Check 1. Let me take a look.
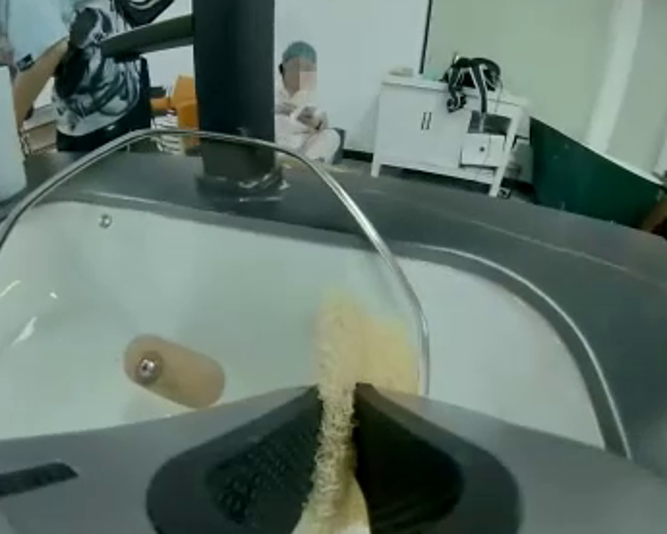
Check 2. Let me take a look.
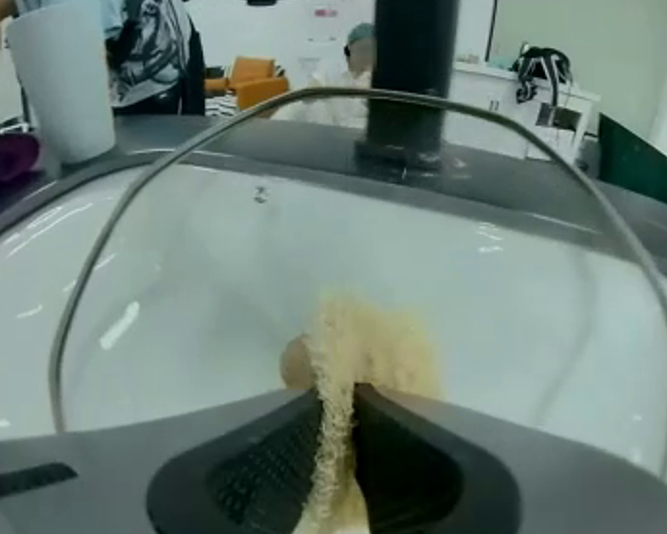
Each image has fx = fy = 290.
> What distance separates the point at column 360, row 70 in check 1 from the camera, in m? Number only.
2.11
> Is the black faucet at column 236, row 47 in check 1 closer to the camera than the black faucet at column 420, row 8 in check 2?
No
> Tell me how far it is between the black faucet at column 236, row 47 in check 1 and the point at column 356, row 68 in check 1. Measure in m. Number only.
2.50
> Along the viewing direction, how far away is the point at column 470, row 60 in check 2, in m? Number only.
1.73
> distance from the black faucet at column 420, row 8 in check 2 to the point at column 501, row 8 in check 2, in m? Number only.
2.59
